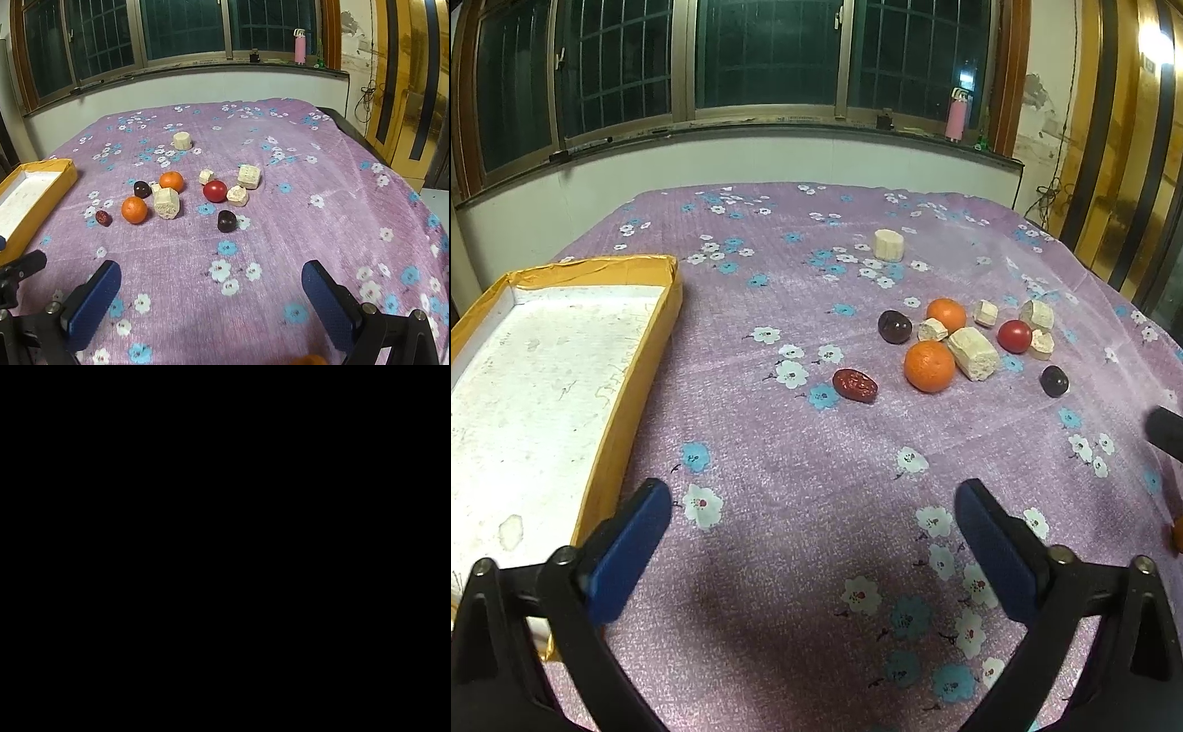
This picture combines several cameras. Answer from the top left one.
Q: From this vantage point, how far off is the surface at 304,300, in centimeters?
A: 16.3
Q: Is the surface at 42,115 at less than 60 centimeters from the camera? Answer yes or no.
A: No
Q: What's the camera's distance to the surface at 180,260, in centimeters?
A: 21.3
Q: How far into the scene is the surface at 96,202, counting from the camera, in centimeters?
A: 30.2
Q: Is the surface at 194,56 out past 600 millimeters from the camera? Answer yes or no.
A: Yes
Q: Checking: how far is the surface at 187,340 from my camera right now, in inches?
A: 5.5
